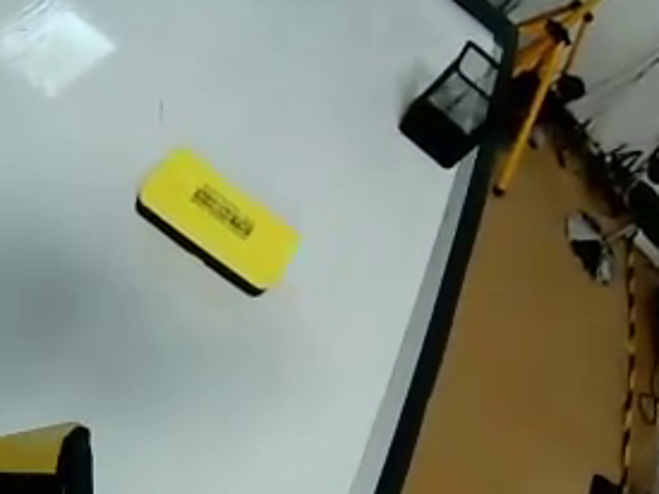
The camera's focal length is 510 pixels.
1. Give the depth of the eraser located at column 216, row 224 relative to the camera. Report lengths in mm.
315mm.
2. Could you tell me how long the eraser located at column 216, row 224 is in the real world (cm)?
11.2cm.
